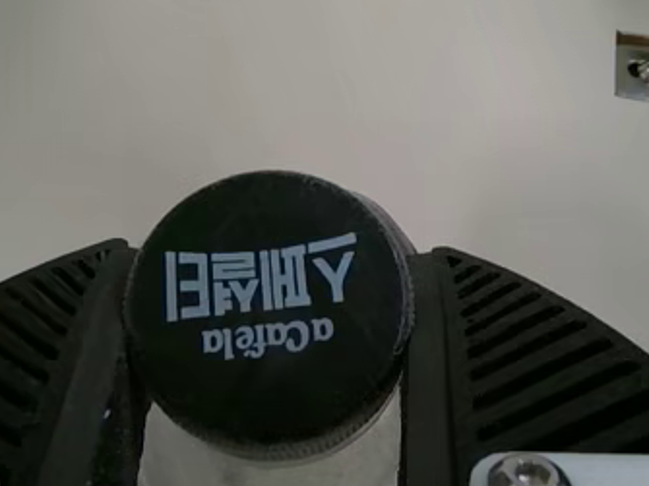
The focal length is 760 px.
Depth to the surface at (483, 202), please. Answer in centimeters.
32.8 centimeters
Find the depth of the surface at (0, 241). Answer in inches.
12.5 inches
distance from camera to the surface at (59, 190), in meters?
0.327 meters
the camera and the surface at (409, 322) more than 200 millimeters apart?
nope
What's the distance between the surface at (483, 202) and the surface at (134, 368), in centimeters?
24.6 centimeters
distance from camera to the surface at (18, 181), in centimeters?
32.9 centimeters
